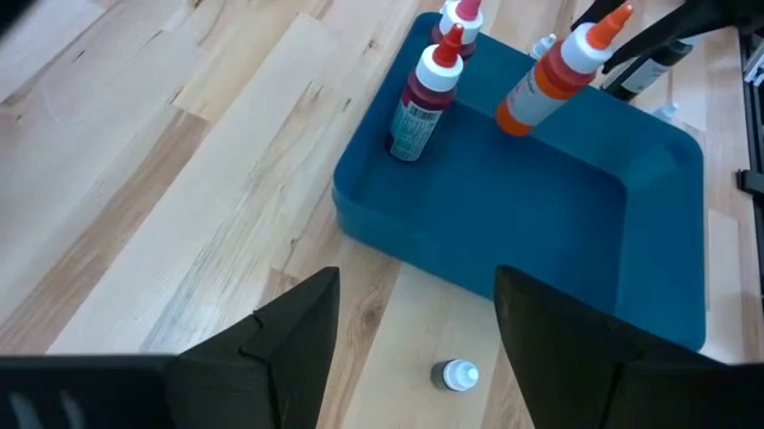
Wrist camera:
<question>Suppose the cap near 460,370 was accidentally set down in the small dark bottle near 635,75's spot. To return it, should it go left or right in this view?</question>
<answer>Left</answer>
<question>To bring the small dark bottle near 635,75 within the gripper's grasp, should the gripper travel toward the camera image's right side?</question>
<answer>Yes</answer>
